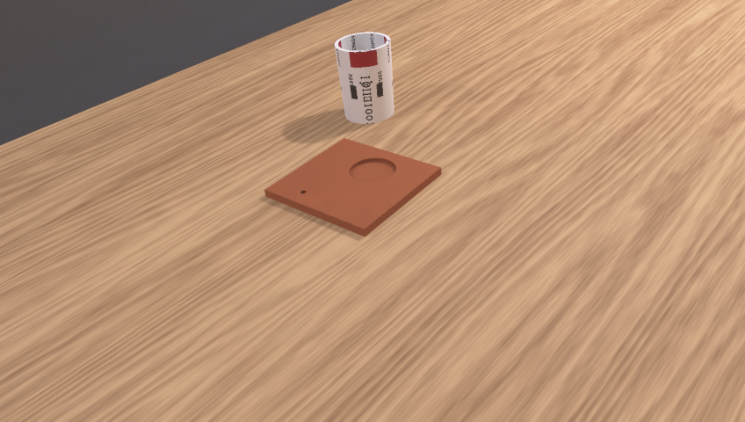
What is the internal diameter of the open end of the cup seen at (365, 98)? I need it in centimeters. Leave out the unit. 5
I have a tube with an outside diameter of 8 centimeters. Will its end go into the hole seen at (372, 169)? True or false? false
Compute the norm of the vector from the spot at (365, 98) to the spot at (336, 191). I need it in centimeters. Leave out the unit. 15
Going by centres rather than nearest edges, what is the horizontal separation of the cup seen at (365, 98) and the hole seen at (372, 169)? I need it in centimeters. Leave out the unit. 14
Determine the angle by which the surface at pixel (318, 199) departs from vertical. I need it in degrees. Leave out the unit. 90
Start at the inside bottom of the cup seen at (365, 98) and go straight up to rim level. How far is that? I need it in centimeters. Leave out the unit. 8
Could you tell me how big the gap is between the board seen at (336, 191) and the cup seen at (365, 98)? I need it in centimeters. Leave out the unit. 5
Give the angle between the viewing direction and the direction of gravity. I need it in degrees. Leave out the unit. 56
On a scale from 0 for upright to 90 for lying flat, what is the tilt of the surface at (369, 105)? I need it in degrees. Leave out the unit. 2
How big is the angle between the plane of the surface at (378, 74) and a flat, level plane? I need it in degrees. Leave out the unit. 89
